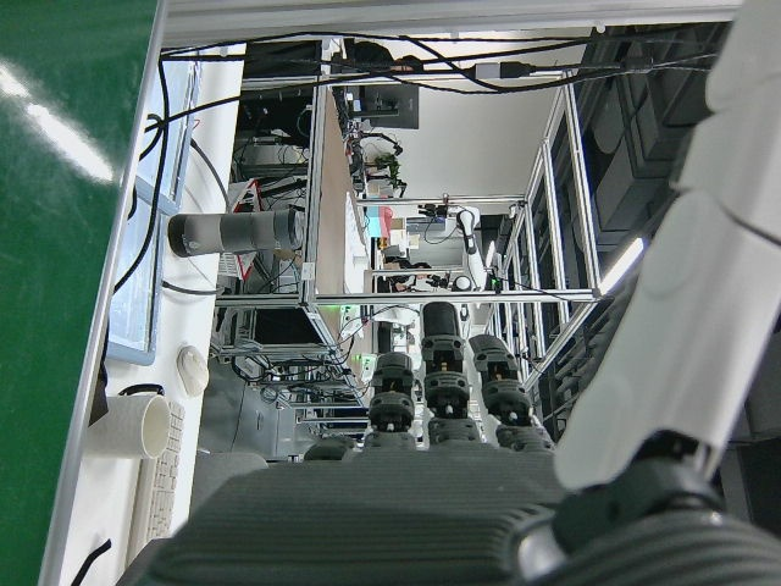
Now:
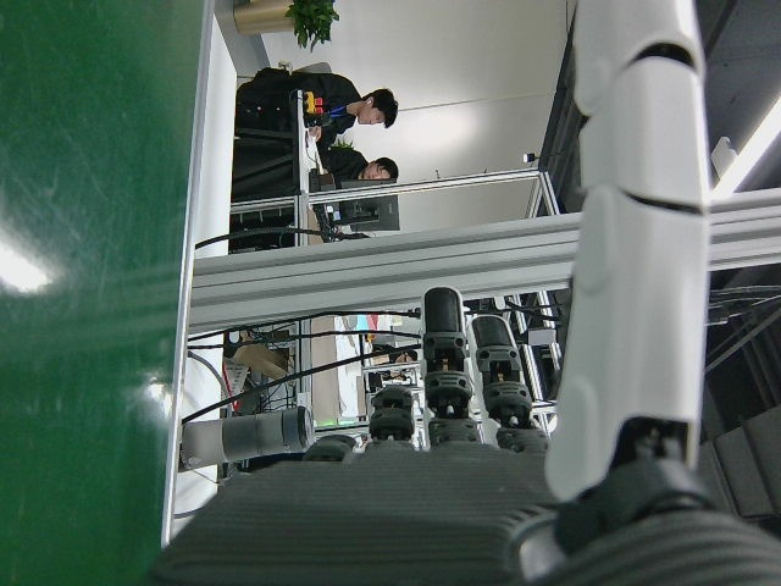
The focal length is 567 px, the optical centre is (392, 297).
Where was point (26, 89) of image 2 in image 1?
out of view
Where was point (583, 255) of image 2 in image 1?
moved
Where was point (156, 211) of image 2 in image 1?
out of view
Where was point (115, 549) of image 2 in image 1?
[106, 39]
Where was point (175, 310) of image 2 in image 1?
out of view
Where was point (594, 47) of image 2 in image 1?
moved
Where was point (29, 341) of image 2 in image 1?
out of view
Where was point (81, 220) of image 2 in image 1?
out of view
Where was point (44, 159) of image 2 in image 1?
out of view
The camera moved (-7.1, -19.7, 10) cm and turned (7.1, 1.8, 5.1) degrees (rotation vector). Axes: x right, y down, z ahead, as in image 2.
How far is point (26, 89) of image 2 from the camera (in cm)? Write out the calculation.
Match in image 1: out of view, so can't triangulate
Estimated depth ≈ 21.7 cm
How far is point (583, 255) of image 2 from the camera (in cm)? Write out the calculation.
Match in image 1: it moved, so can't triangulate
Estimated depth ≈ 10.6 cm
